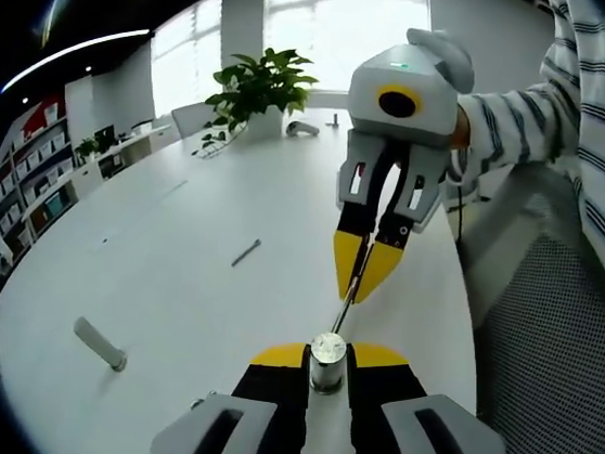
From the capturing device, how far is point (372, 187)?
0.531 ft

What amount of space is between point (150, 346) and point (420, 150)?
0.978 ft

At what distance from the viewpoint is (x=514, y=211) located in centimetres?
19.2

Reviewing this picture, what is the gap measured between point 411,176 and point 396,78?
0.237ft

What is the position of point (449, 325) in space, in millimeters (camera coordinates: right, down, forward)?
(140, 94, 172)

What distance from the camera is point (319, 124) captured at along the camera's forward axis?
1044mm

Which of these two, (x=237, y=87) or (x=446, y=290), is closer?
(x=446, y=290)

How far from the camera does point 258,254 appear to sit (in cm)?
27.6

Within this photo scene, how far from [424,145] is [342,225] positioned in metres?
0.088

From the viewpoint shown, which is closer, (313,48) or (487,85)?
(487,85)

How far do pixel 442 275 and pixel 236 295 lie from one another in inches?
9.16

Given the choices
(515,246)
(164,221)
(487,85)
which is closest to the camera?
(515,246)

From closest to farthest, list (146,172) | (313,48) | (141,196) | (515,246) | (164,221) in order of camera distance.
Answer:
(515,246), (164,221), (141,196), (146,172), (313,48)

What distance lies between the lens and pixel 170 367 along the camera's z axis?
15.2 cm

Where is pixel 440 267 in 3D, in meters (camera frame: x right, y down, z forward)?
(0.166, 0.047, 0.238)

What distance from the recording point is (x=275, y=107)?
0.764m

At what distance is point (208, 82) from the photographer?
8.507ft

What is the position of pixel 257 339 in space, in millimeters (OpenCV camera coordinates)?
(-42, 98, 182)

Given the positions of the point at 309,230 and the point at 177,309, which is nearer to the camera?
the point at 177,309

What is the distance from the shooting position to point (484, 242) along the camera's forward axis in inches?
9.32

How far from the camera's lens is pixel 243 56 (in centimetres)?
64.5

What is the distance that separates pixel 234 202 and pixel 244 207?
0.034 meters

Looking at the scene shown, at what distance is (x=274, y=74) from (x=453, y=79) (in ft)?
2.534
